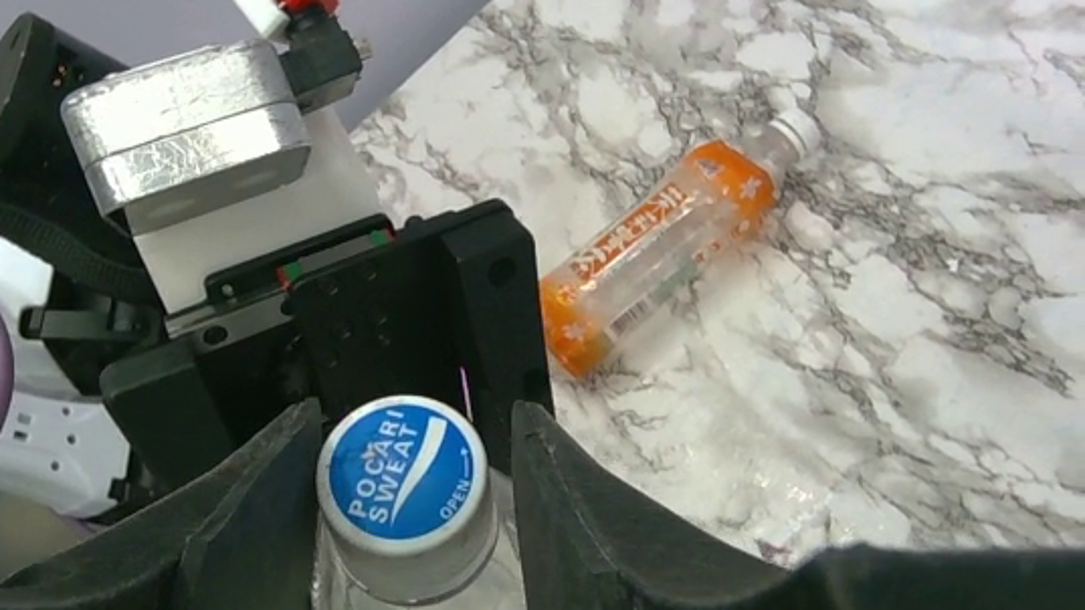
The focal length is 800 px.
Query: If the robot picked up the cap at 405,499, which horizontal direction would it need to carry it to reach the bottle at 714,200?
Result: right
Query: With the cap at 405,499 as the fixed target, is the bottle moved down or up in the image?
Result: down
Query: Would a 1 cm gap between the fingers be too small for the cap at 405,499?
Result: yes
Query: The bottle is the target. Does the cap at 405,499 need to go farther from the camera or closer to it to reach it? Answer with one word.
Result: farther
